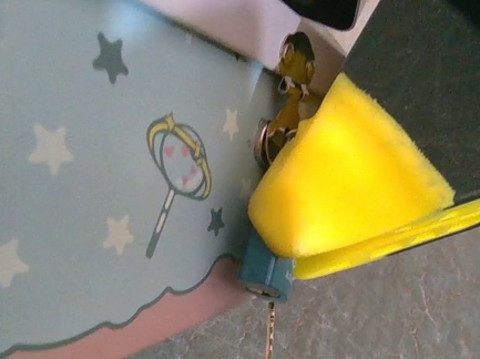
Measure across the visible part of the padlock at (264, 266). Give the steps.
True size ≈ 1.3 cm
Edge pixels: (243, 259), (293, 276)
Size in the image = √((293 − 243)² + (276 − 259)²) = 53 px
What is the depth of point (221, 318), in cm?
24.4
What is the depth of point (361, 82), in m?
0.090
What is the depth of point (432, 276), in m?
0.448
